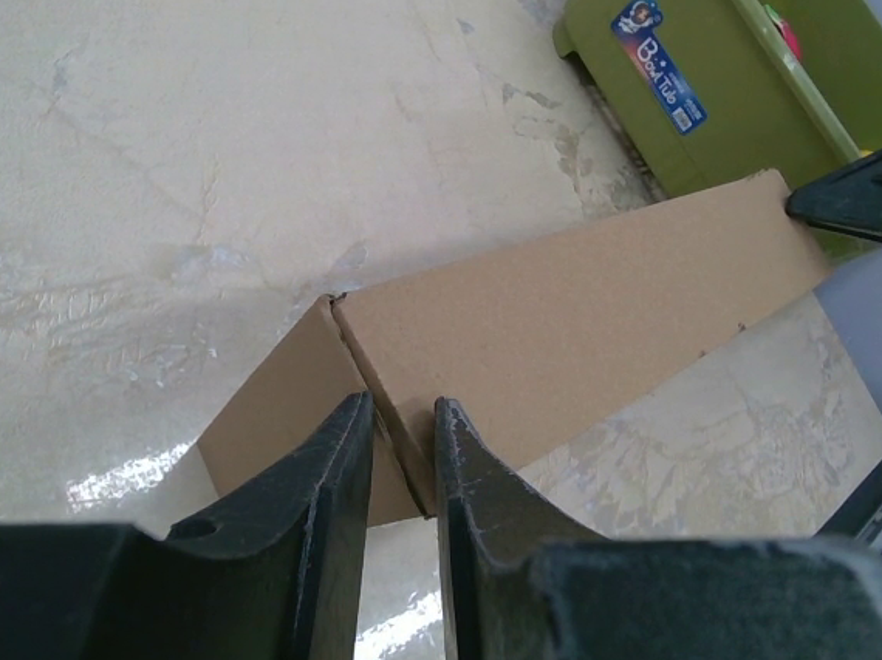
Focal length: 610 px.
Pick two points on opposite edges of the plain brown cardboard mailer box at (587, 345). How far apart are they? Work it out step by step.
Actual size ≈ 29.9 cm
Edge pixels: (203, 454), (823, 279)
Size in pixels = √((823 − 203)² + (454 − 279)²) = 644 px
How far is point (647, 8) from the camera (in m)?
0.495
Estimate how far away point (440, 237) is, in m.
0.423
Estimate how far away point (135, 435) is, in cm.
28.2
